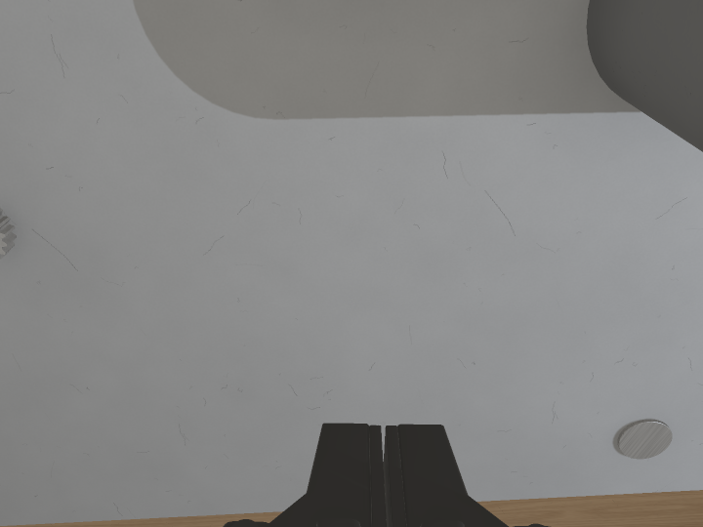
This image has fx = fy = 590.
Which is more close to camera, pixel (x=373, y=15) or the coin @ (x=644, y=438)? Answer in a sentence.
Between pixel (x=373, y=15) and the coin @ (x=644, y=438), the one that comes first in depth is pixel (x=373, y=15).
At what distance from the camera does pixel (x=693, y=429) appear? Answer in a sentence.
The range from the camera to pixel (x=693, y=429) is 10.7 inches.
what depth is pixel (x=588, y=171) at
Answer in a sentence.
The camera sees pixel (x=588, y=171) at a depth of 8.3 inches.
Find the depth of pixel (x=76, y=230). Answer in a sentence.
The distance between the camera and pixel (x=76, y=230) comes out to 8.9 inches.
the depth at pixel (x=190, y=64)? Answer in a sentence.
From the lens, pixel (x=190, y=64) is about 7.7 inches away.
depth of pixel (x=77, y=38)
Answer in a sentence.
The camera depth at pixel (x=77, y=38) is 7.5 inches.
